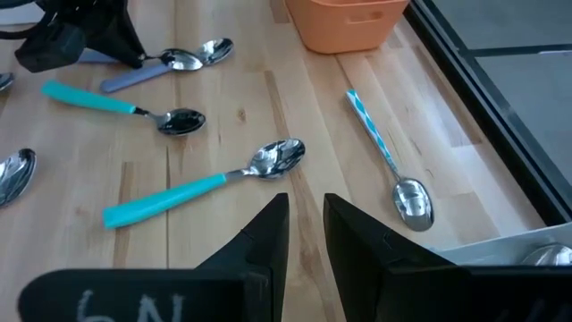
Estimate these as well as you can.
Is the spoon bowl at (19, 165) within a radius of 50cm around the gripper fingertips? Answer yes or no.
Yes
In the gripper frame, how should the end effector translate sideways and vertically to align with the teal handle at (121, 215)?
Left: 15.1cm; down: 7.8cm
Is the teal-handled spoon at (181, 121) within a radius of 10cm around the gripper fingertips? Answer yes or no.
No
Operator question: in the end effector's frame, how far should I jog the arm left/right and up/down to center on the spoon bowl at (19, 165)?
Left: 25.6cm; down: 4.5cm
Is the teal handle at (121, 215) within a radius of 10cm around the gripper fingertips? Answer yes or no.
No
